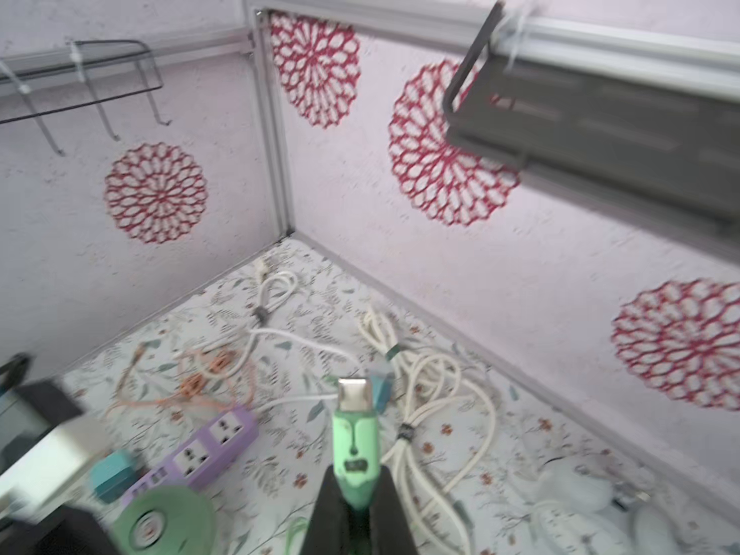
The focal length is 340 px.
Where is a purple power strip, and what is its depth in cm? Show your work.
Location: (193, 467)
Edge pixels: (178, 449), (207, 484)
Span in pixels = sqrt((207 - 178)^2 + (484 - 449)^2) = 45 px
Physical span: about 5.7 cm
Distance from the camera = focal length * physical span / span in pixels = 340 * 5.7 / 45 = 43.1 cm
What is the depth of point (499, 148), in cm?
33.2
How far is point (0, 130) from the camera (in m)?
0.417
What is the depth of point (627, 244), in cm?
39.0
